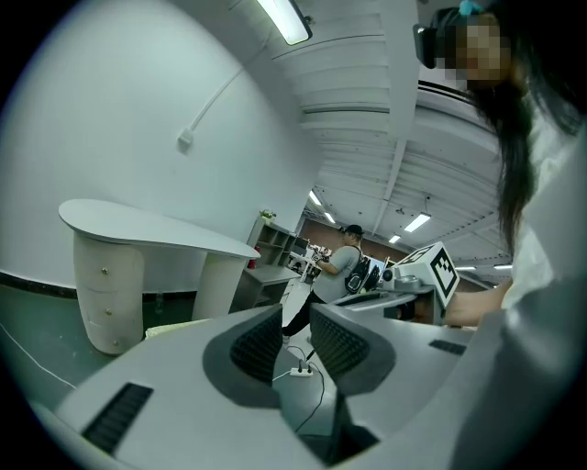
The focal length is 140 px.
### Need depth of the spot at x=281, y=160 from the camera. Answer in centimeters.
About 158.7 centimeters.

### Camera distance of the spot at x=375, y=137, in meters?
It's about 1.512 meters away.

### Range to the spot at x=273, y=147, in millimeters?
1420 millimeters from the camera.

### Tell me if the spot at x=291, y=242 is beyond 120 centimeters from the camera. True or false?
True

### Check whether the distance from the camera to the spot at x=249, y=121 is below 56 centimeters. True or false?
False

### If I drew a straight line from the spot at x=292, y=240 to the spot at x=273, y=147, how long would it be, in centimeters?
That's roughly 129.9 centimeters.

